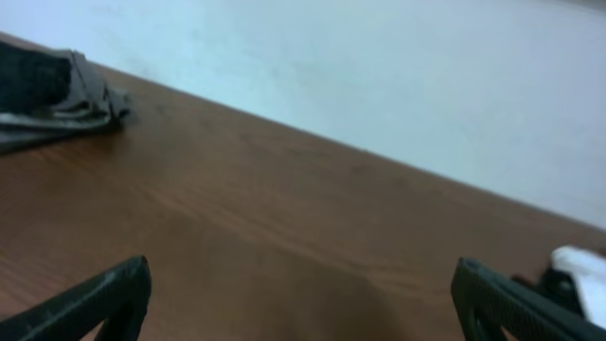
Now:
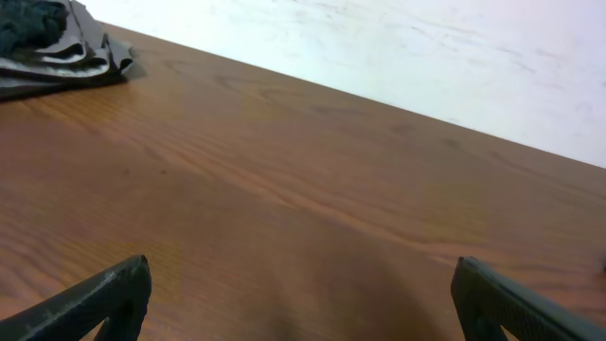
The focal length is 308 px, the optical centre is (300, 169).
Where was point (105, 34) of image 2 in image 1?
[105, 86]
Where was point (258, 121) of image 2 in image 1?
[239, 165]
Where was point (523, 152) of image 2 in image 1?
[461, 189]
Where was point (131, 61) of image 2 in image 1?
[128, 110]
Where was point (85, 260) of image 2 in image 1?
hidden
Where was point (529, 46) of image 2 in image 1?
[461, 106]
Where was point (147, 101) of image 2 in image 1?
[143, 147]
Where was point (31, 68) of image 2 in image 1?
[45, 123]
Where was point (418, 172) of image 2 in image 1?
[371, 210]
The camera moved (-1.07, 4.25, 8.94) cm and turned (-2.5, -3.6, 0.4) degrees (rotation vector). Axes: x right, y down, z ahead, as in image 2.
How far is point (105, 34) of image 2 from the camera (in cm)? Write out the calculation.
Match in image 1: (105, 86)
Lens distortion: small
Corrected for the turn = (105, 86) rotated by (2.5, 3.6, -0.4) degrees = (128, 76)
Parallax in y = 76 - 34 = 42 px
Pixels from centre = 76 - 169 = -93 px
Depth = (focal length * move down - pixels from centre * move ahead) / parallax = (308 * 4.25 - (-93) * 8.94) / 42 = (1309 - (-831.42)) / 42 = 2140.42 / 42 = 51.0 cm
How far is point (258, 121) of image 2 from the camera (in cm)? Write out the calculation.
Match in image 1: (239, 165)
Lens distortion: small
Corrected for the turn = (239, 165) rotated by (2.5, 3.6, -0.4) degrees = (259, 152)
Parallax in y = 152 - 121 = 31 px
Pixels from centre = 152 - 169 = -17 px
Depth = (focal length * move down - pixels from centre * move ahead) / parallax = (308 * 4.25 - (-17) * 8.94) / 31 = (1309 - (-151.98)) / 31 = 1460.98 / 31 = 47.1 cm
